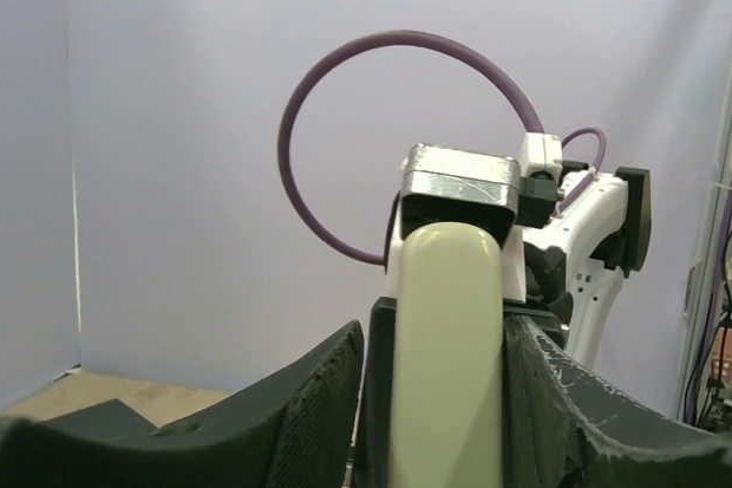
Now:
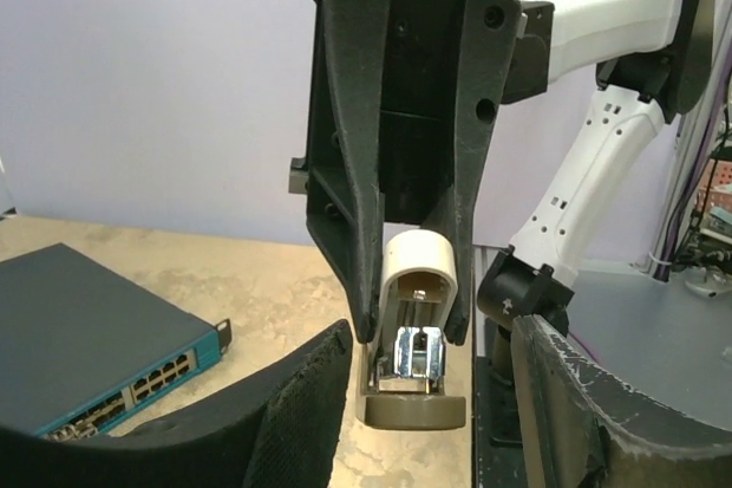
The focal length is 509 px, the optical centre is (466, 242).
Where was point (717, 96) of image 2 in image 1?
[716, 272]
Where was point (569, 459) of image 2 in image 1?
on the gripper
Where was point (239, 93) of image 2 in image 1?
[290, 268]
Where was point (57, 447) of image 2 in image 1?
on the gripper
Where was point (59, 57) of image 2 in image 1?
[149, 237]
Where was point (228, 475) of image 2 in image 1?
on the gripper
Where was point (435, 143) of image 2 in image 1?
hidden
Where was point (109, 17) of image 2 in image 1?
[195, 207]
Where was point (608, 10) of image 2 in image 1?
[595, 213]
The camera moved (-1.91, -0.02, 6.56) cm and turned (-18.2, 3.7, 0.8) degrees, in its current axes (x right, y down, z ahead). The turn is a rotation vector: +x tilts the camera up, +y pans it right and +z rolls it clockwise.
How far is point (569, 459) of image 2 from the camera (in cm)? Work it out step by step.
Match in image 1: it moves with the camera, so can't triangulate
Depth by eye ≈ 9.4 cm
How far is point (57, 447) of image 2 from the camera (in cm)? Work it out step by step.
Match in image 1: it moves with the camera, so can't triangulate
Depth by eye ≈ 4.0 cm
